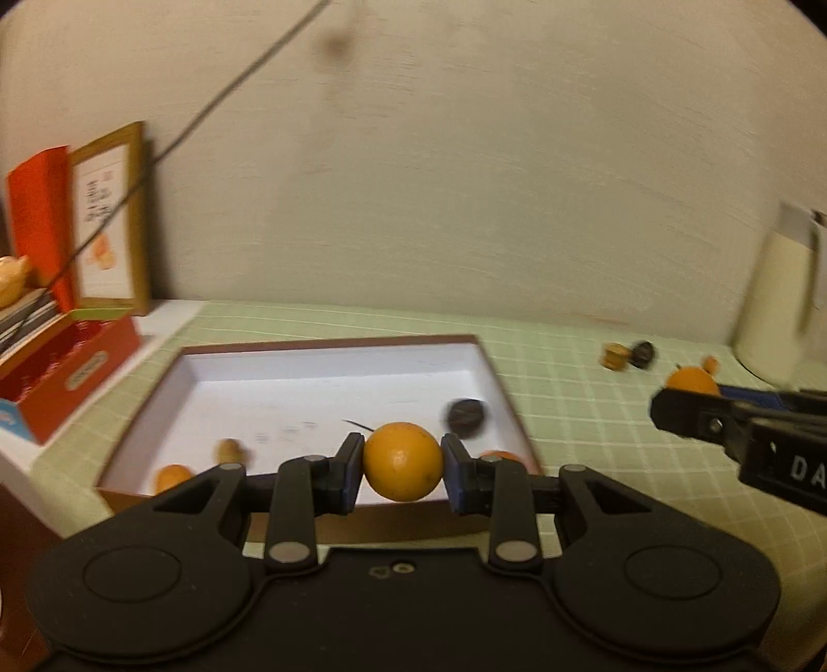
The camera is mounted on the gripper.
To bring the white box at (289, 382) to the dark fruit at (467, 412), should the robot move it toward the left or the right side of the image?

right

I need to know whether the dark fruit at (467, 412) is too wide for fingers that open to 2 centimetres. Is it?

yes

